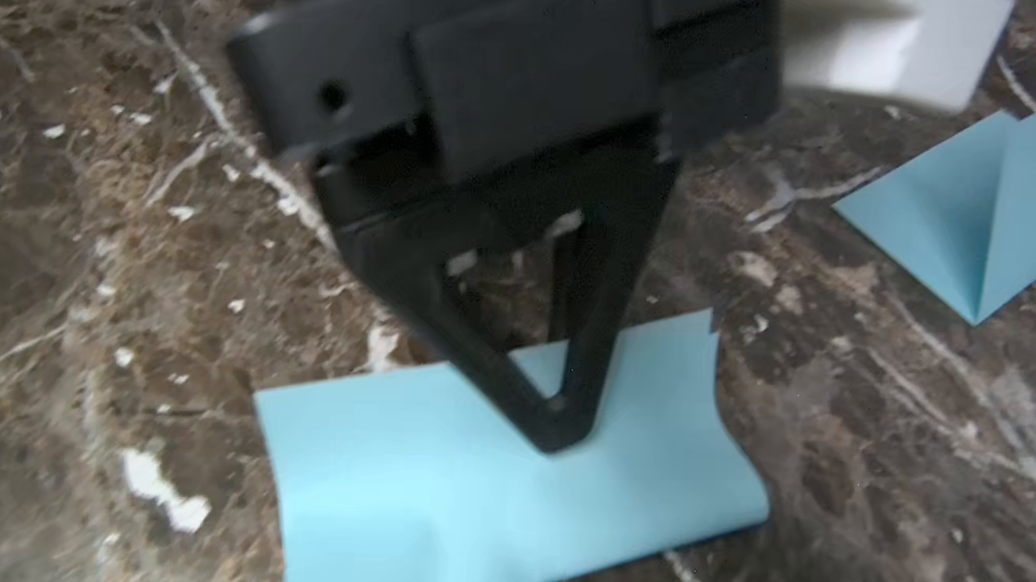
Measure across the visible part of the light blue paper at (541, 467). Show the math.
True size ≈ 12.3 cm
Edges: (280, 516), (727, 434)
Size in pixels = √((727 - 280)² + (516 - 434)²) = 454 px
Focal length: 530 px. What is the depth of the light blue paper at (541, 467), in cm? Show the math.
Distance from the camera = focal length × true size / size in pixels = 530 × 12.3 / 454 = 14.4 cm
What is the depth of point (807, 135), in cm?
22.5
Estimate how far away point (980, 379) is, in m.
0.17
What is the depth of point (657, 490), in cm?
14.2
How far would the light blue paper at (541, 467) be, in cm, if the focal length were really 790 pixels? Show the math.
Distance from the camera = focal length × true size / size in pixels = 790 × 12.3 / 454 = 21.4 cm
